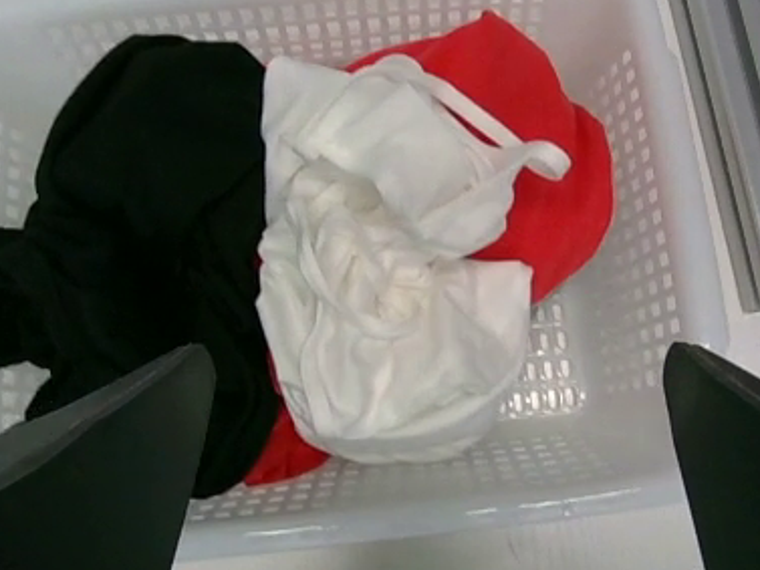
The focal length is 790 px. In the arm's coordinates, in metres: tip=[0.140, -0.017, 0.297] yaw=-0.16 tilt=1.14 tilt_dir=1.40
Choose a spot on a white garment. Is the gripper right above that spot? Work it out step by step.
White garment: pixel (396, 337)
Spot straight below the gripper: (429, 424)
Offset right in the image ≈ -0.014 m
Offset up in the image ≈ 0.034 m
Image right, in the arm's axes = (cos(yaw), sin(yaw)) = (cos(-0.16), sin(-0.16)) = (0.987, -0.159)
Image up, in the arm's axes = (-sin(yaw), cos(yaw)) = (0.159, 0.987)
Move = offset right × image right + offset up × image up = -0.014 × (0.987, -0.159) + 0.034 × (0.159, 0.987) = (-0.008, 0.036) m
Target = tip + move = (0.140, -0.017) + (-0.008, 0.036) = (0.132, 0.019) m
Distance to move = √((-0.008)² + 0.036²) = 0.037 m
Lined up (within 0.02 m)? 0.037 ≥ 0.02, so no
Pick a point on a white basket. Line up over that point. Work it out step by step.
White basket: pixel (581, 444)
Spot straight below the gripper: (429, 424)
Offset right in the image ≈ 0.076 m
Offset up in the image ≈ -0.006 m
Image right, in the arm's axes = (cos(yaw), sin(yaw)) = (cos(-0.16), sin(-0.16)) = (0.987, -0.159)
Image up, in the arm's axes = (-sin(yaw), cos(yaw)) = (0.159, 0.987)
Move = offset right × image right + offset up × image up = 0.076 × (0.987, -0.159) + (-0.006) × (0.159, 0.987) = (0.074, -0.018) m
Target = tip + move = (0.140, -0.017) + (0.074, -0.018) = (0.214, -0.035) m
Distance to move = √(0.074² + (-0.018)²) = 0.076 m
Already lined up (within 0.02 m)? 0.076 ≥ 0.02, so no
